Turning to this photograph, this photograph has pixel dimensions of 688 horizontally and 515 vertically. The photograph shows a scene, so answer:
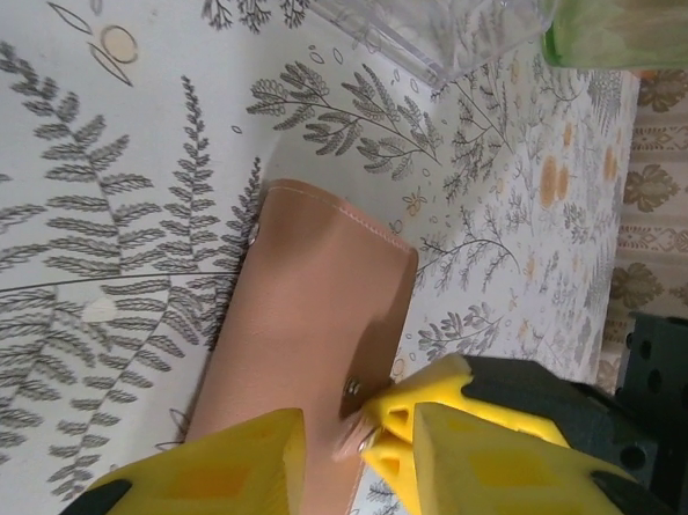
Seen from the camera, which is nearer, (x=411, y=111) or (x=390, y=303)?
(x=390, y=303)

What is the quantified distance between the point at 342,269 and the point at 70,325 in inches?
2.70

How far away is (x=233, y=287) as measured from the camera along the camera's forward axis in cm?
12.9

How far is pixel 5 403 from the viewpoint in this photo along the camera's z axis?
89 millimetres

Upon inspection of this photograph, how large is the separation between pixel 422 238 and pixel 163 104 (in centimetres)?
12.9

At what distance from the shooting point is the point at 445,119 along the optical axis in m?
0.208

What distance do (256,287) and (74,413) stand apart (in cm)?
4.9

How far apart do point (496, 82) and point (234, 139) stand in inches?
7.05

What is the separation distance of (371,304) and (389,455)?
0.047 metres

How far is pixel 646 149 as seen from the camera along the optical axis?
63.3cm

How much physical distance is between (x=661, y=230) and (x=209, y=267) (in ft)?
2.283

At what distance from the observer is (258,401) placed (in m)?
0.118

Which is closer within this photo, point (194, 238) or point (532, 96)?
point (194, 238)

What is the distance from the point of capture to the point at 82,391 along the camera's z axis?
101 millimetres

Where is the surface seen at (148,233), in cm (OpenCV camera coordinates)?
(-4.6, -0.6, 10.8)

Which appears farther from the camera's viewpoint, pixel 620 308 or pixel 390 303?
pixel 620 308

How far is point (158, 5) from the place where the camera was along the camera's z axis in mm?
103

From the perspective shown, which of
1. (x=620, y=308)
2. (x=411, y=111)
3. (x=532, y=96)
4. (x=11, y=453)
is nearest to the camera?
(x=11, y=453)

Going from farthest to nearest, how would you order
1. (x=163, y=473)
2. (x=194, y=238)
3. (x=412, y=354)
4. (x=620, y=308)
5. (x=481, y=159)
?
(x=620, y=308) > (x=481, y=159) > (x=412, y=354) > (x=194, y=238) > (x=163, y=473)

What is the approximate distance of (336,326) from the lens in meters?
0.133

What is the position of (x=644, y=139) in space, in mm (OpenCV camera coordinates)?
(430, -169, 634)

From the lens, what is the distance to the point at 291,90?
136 mm

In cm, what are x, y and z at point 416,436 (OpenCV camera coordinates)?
(1.4, 3.5, 8.8)
